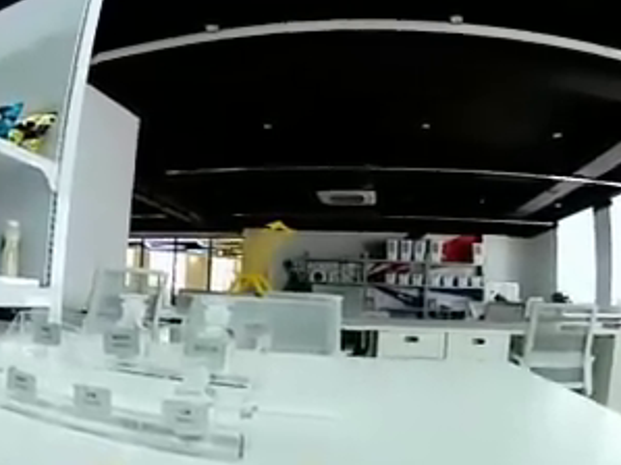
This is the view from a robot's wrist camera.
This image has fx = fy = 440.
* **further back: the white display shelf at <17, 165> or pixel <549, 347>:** pixel <549, 347>
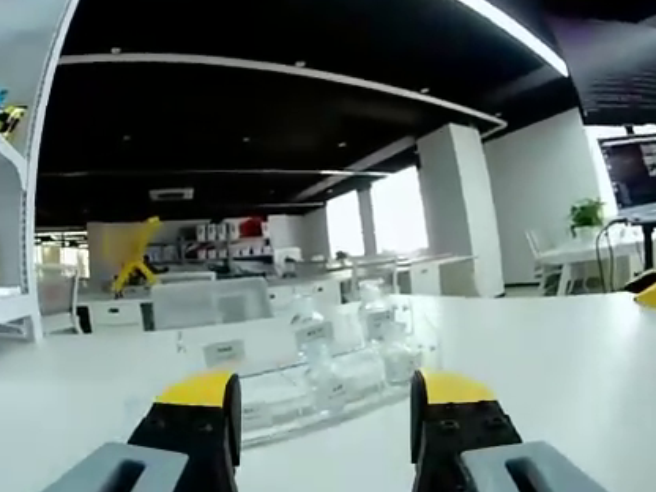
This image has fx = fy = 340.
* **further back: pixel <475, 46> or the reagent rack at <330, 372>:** pixel <475, 46>
